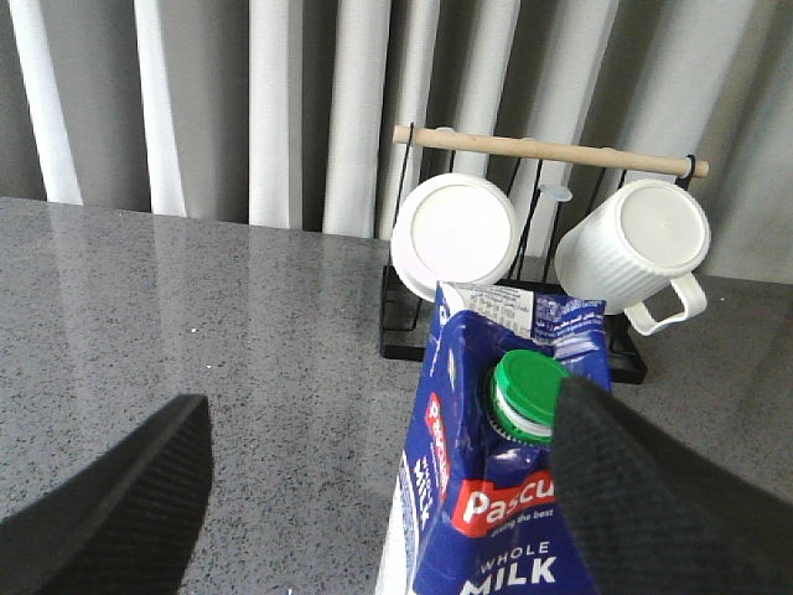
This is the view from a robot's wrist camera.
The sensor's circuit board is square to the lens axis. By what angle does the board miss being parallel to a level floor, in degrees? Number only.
57

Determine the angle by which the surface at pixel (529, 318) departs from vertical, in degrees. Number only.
50

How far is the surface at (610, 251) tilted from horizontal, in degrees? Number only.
80

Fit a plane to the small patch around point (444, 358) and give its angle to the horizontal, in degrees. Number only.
89

